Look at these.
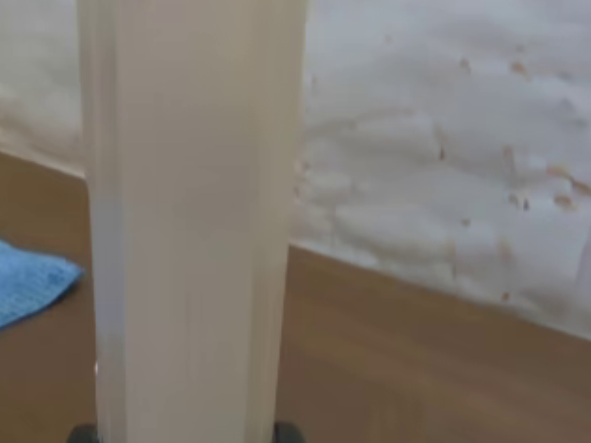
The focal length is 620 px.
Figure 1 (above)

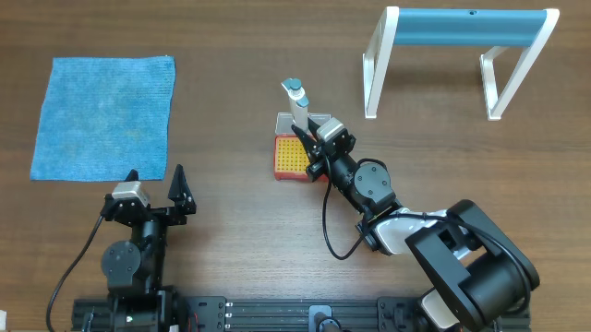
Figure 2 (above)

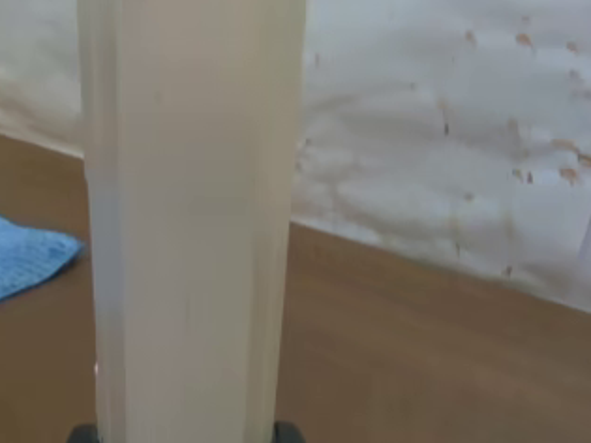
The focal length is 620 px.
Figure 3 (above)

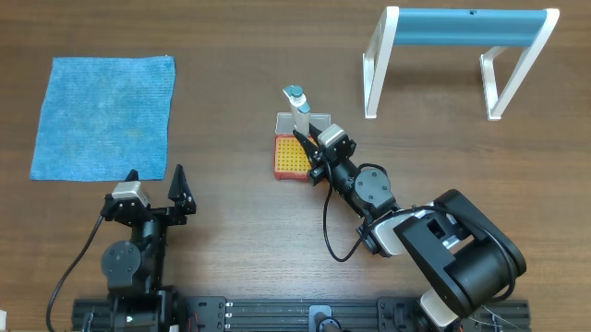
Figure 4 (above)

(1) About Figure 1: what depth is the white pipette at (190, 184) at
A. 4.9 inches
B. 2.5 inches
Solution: B
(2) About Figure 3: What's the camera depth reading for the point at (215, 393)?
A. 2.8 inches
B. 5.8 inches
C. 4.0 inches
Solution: A
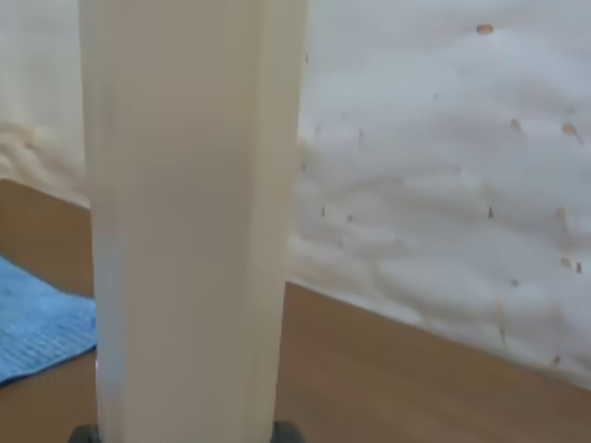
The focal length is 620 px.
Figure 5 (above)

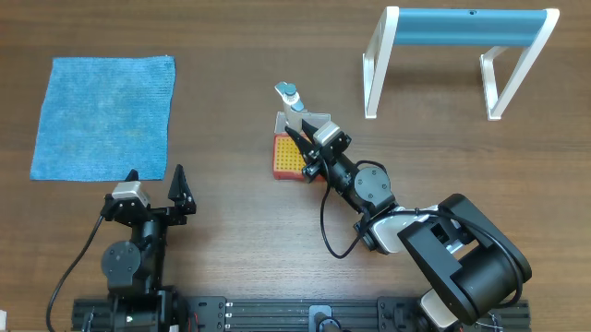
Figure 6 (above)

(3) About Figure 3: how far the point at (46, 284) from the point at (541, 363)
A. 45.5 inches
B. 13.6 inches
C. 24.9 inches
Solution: B
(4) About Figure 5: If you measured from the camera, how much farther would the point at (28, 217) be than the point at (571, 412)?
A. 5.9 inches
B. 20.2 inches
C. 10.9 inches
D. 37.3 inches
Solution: C
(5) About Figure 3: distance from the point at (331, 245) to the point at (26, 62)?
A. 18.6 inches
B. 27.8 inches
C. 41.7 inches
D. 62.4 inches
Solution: A
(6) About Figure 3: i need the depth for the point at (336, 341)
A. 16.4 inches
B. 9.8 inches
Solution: A
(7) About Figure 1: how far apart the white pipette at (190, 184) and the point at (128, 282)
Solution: 0.5 inches
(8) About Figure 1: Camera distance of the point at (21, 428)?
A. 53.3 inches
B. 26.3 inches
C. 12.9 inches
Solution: C
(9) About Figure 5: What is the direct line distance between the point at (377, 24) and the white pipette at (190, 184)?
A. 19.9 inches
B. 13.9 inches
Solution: A
